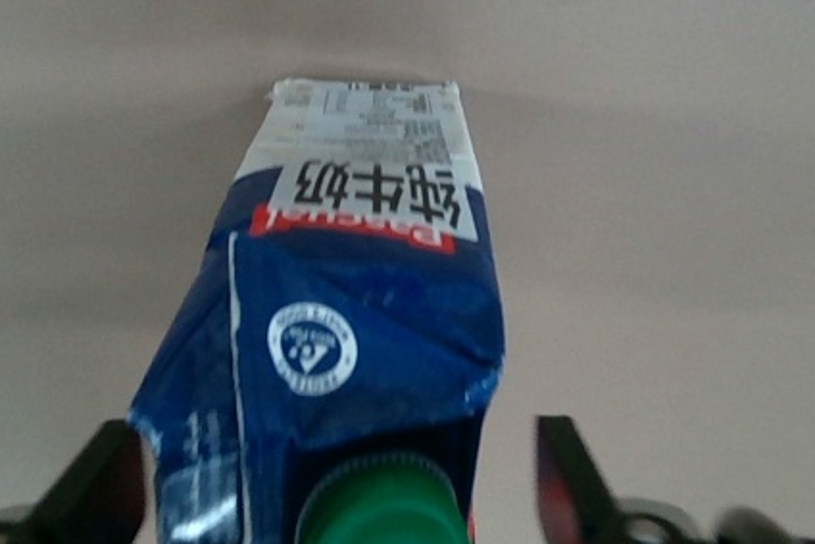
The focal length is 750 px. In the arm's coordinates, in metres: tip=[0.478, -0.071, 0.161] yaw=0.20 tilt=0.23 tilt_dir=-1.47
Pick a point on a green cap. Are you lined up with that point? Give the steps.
Green cap: at (383, 537)
Going straight down, the gripper lands at: (338, 435)
Error right in the picture ≈ 0.011 m
Error up in the picture ≈ 0.007 m, ignoring height (the point only appears below the landing spot because of the viewpoint)
Picture right, in the arm's axes = (cos(yaw), sin(yaw)) = (cos(0.20), sin(0.20)) = (0.980, 0.199)
Picture up, in the arm's axes = (-sin(yaw), cos(yaw)) = (-0.199, 0.980)
Move = error right * picture right + error up * picture up = 0.011 * (0.980, 0.199) + 0.007 * (-0.199, 0.980) = (0.009, 0.009) m
Goal = tip + move = (0.478, -0.071) + (0.009, 0.009) = (0.487, -0.062) m
Length of the move = sqrt(0.009^2 + 0.009^2) = 0.013 m
Lined up (within 0.02 m)? 0.013 < 0.02, so yes
